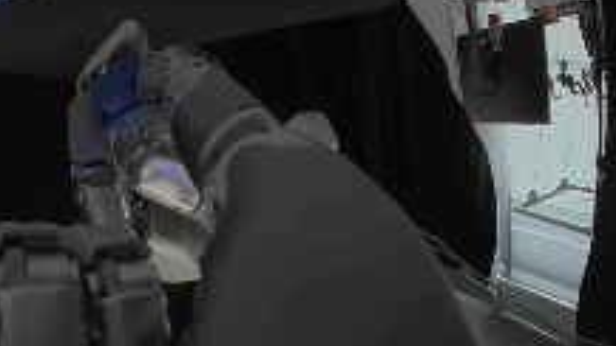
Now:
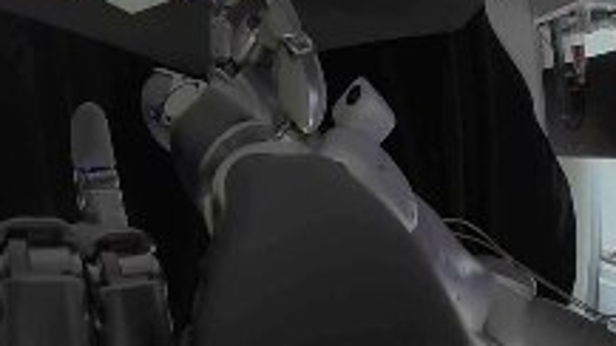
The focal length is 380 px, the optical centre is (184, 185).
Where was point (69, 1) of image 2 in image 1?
out of view
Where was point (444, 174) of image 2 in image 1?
[359, 156]
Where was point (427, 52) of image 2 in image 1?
[336, 27]
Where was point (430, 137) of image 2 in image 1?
[342, 118]
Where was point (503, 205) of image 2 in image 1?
[422, 182]
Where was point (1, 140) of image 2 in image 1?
out of view
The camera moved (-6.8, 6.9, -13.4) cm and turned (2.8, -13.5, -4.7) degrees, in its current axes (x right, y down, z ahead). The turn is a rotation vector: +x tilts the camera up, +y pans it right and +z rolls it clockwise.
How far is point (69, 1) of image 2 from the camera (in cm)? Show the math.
Same point in image 1: out of view, so can't triangulate
Estimated depth ~ 42.0 cm
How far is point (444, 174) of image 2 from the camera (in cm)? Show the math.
Same point in image 1: (359, 156)
Lens distortion: too large to triangulate
Estimated depth ~ 116.5 cm
